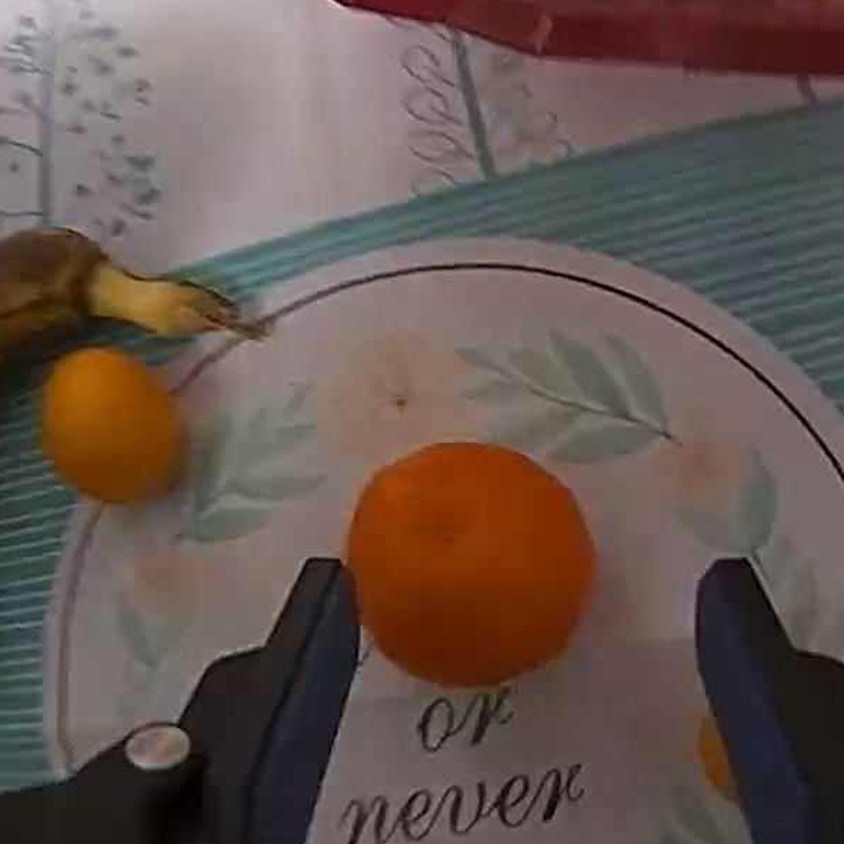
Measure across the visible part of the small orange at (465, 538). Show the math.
Real size ~ 4.4 cm
Opposite edges: (441, 444), (503, 682)
Size in the image = sqrt((503 - 441)**2 + (682 - 444)**2) = 246 px
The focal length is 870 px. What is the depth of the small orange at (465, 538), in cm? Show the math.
Depth = focal length * real size / size in the image = 870 * 4.4 / 246 = 15.6 cm
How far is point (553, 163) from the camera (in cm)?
20.3
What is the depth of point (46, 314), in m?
0.191
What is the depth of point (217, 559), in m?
0.185
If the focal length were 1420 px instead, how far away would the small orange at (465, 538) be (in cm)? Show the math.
Depth = focal length * real size / size in the image = 1420 * 4.4 / 246 = 25.4 cm
